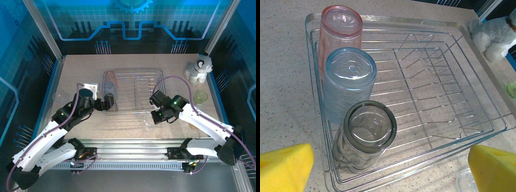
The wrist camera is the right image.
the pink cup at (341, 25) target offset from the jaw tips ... left: 72 millimetres, then up: 62 millimetres, then forward: 176 millimetres
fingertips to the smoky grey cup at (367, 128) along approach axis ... 69 millimetres
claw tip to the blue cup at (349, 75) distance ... 127 millimetres
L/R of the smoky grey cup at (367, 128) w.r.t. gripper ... left
